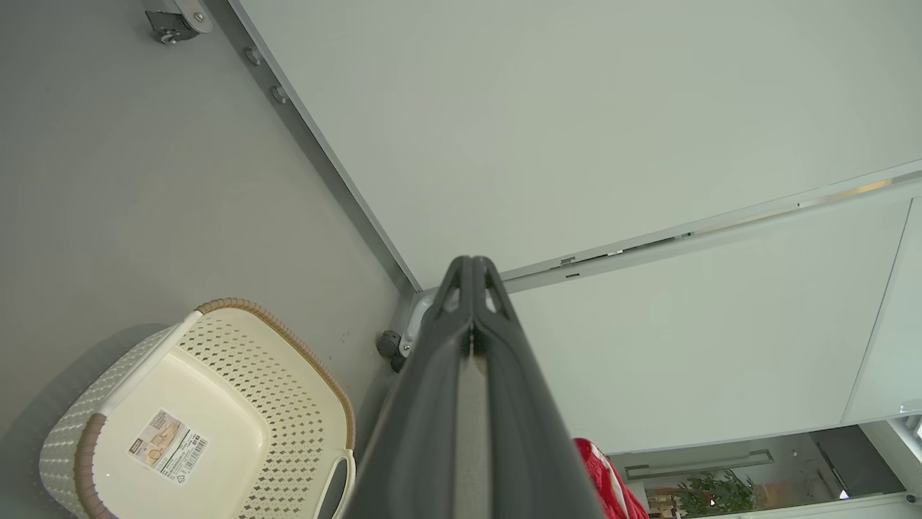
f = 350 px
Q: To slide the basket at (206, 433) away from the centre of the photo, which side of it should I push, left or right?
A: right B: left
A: A
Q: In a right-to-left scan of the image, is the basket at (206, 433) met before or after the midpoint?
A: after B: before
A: A
